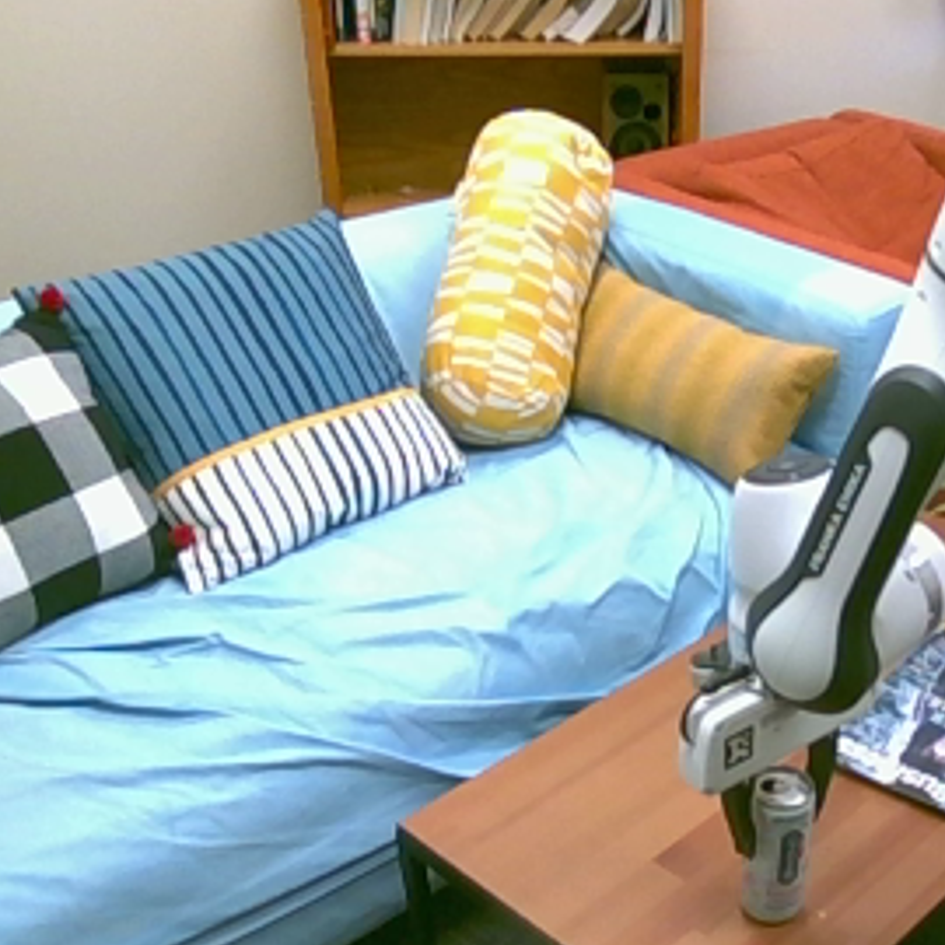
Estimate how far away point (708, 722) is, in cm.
106.8
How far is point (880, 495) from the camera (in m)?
0.863
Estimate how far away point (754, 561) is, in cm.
102.7
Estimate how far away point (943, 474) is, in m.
0.852
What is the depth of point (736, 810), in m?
1.144
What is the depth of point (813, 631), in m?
0.917
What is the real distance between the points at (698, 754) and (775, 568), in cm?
16.1
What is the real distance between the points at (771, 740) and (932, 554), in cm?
21.7
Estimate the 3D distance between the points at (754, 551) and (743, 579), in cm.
2.8
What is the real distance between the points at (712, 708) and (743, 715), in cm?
2.7
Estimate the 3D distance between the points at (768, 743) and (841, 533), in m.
0.277
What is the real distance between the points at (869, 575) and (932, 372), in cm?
13.2
